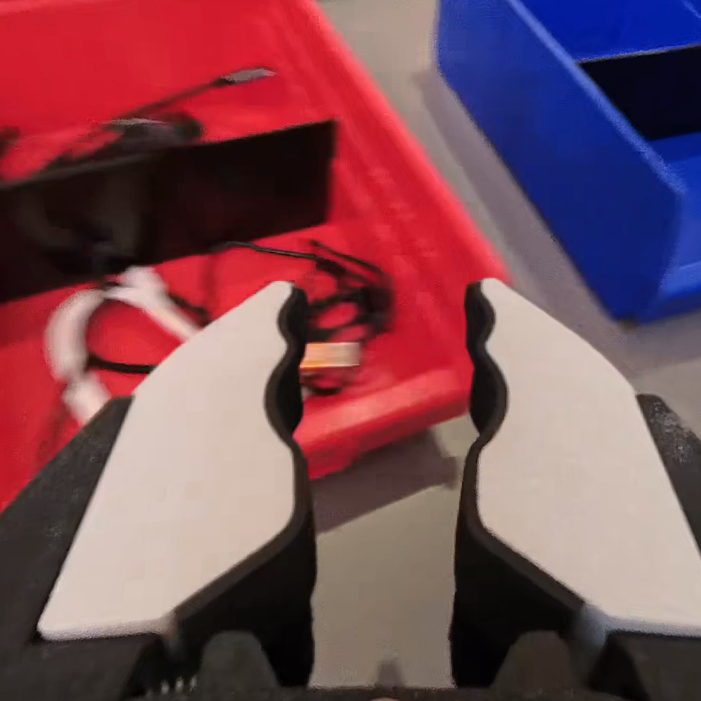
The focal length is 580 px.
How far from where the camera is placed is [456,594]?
24.4 cm

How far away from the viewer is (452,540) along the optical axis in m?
0.257

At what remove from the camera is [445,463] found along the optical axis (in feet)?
0.905

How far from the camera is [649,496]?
7.3 cm

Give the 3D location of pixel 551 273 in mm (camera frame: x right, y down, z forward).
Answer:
(123, -46, 341)

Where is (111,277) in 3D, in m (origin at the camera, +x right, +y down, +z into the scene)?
(-0.126, -0.039, 0.322)

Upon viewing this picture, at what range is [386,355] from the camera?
30.3 cm

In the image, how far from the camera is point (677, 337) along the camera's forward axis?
319mm

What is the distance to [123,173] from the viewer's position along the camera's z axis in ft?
0.883

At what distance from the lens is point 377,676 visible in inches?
9.03

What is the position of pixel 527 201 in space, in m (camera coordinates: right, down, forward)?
(0.118, -0.098, 0.373)

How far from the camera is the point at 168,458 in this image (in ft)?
0.275
